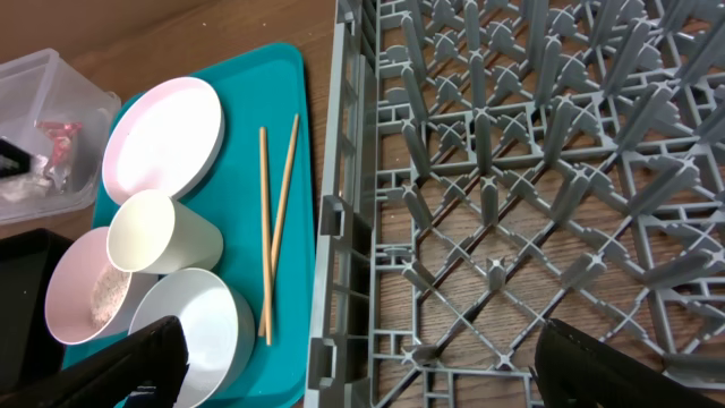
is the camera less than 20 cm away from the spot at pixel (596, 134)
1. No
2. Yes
1.
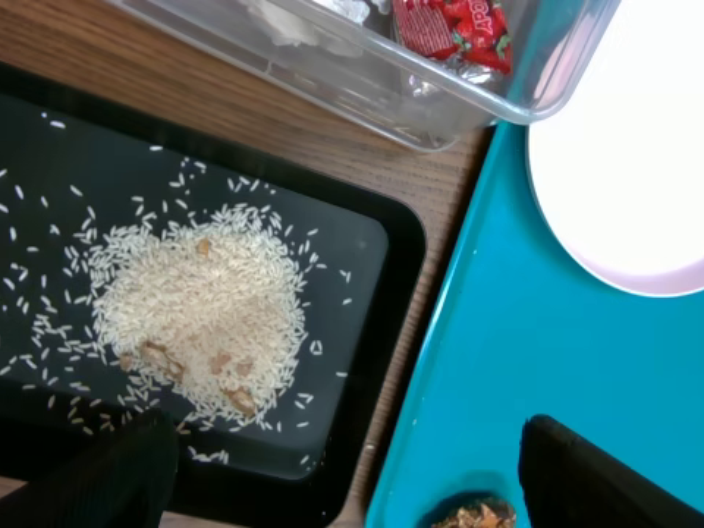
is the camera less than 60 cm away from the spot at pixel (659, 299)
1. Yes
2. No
1.
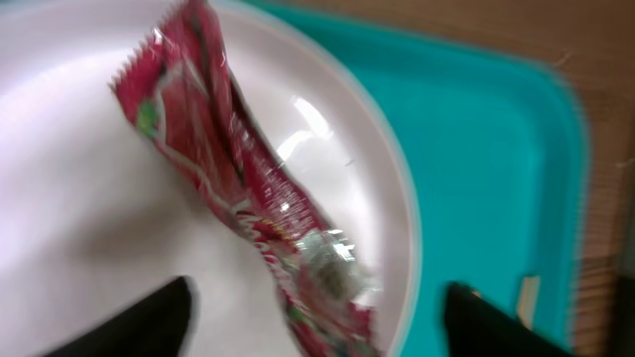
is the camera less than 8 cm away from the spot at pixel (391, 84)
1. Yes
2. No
2.
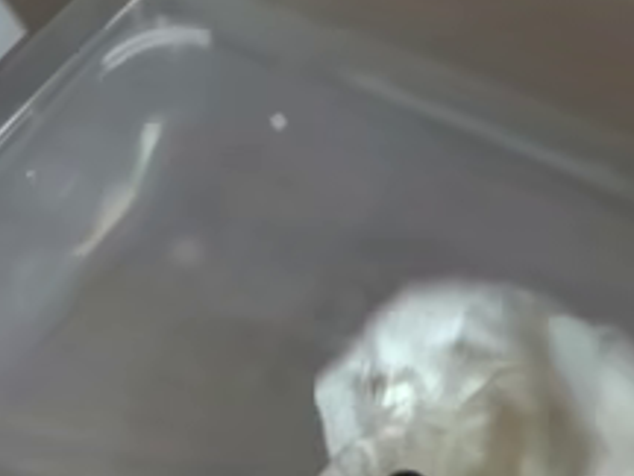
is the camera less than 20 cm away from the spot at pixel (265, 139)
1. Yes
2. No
2.
